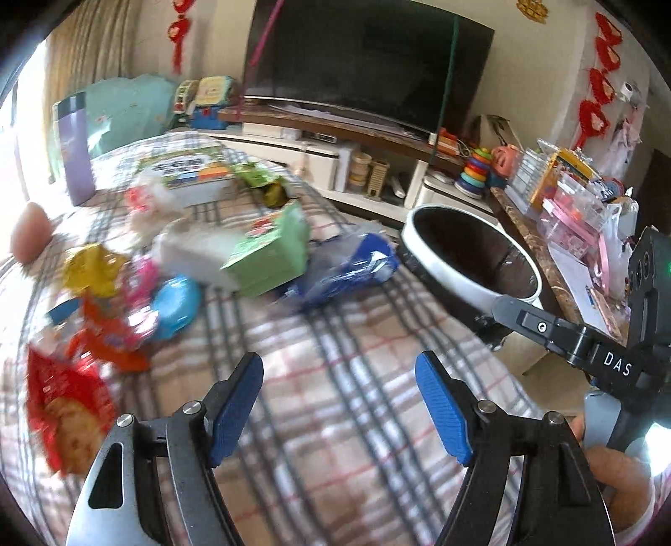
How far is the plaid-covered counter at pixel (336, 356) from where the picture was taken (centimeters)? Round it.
18 cm
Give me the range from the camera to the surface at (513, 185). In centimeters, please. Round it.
72 cm
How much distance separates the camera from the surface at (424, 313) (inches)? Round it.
9 in
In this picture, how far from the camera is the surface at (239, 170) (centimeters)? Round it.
32 cm
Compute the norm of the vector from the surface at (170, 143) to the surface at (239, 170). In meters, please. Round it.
0.30 m
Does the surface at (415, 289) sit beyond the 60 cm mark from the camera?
no
